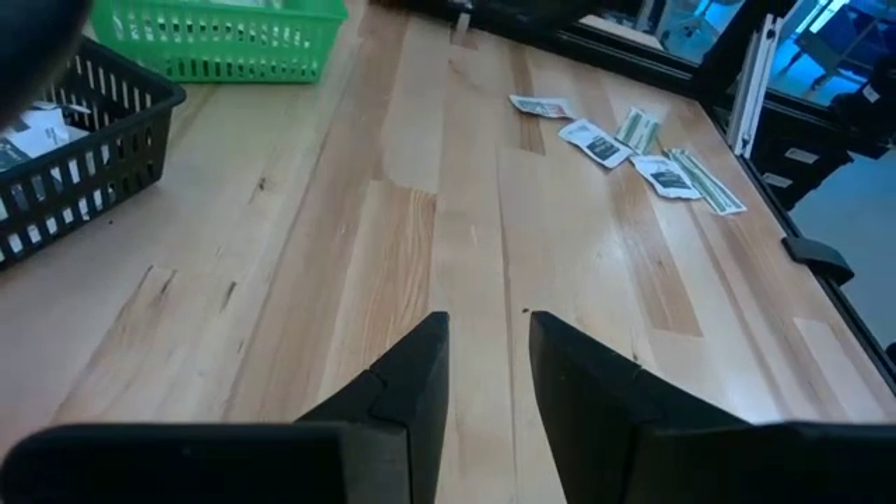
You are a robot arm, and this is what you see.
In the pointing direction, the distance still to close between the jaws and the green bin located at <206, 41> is 8.4 inches.
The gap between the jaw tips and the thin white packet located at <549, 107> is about 14.5 inches.
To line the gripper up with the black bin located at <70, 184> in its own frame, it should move 6.6 inches left and 0.8 inches up.
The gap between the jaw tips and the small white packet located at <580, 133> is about 13.7 inches.
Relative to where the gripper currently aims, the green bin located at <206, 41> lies 6.5 inches left and 3.4 inches up.
